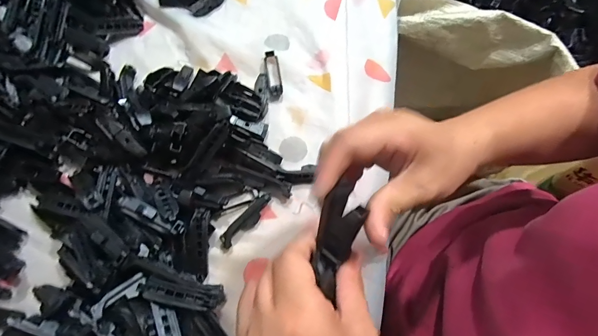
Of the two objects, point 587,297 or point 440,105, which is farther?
point 440,105

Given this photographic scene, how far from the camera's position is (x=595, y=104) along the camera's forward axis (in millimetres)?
264

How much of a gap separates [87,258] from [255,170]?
7.25 inches

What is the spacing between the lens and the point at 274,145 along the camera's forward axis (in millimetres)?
384

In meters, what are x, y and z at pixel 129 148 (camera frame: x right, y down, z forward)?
(-0.183, -0.021, 0.355)

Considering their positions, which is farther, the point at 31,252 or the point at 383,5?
the point at 383,5

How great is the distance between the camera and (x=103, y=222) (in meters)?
0.326

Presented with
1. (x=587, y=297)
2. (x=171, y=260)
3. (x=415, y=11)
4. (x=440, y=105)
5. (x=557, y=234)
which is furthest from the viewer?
(x=440, y=105)

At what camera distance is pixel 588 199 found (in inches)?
8.06

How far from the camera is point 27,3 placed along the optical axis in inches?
16.36

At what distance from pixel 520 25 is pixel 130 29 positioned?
544mm

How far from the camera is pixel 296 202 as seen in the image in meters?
0.370

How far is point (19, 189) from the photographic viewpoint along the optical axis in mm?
381

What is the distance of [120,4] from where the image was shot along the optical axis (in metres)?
0.426

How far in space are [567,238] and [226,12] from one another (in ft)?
1.395

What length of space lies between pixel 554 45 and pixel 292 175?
40.7cm

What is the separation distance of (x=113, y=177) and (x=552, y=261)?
1.278 feet

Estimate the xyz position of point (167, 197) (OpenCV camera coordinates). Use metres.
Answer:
(-0.138, 0.031, 0.346)

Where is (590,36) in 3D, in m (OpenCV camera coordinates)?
(0.687, -0.310, 0.776)

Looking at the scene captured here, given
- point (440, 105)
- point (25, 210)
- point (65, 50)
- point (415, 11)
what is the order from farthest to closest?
1. point (440, 105)
2. point (415, 11)
3. point (65, 50)
4. point (25, 210)

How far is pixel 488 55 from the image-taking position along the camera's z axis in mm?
526

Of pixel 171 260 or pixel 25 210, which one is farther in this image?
pixel 25 210

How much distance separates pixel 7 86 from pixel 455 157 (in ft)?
1.610
